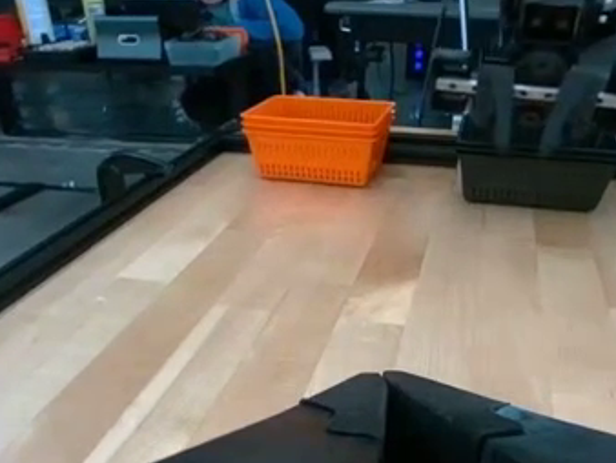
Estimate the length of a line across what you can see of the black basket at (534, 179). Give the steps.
Real size ≈ 14.4 cm
Edges: (460, 164), (613, 173)
Size in pixels = √((613 - 460)² + (173 - 164)²) = 153 px
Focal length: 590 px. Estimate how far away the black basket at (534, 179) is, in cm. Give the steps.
Depth = focal length × real size / size in pixels = 590 × 14.4 / 153 = 55.5 cm
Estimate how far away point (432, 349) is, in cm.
39.5
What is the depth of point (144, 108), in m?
3.22
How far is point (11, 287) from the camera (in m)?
0.45
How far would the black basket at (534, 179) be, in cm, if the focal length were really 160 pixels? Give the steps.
Depth = focal length × real size / size in pixels = 160 × 14.4 / 153 = 15.1 cm
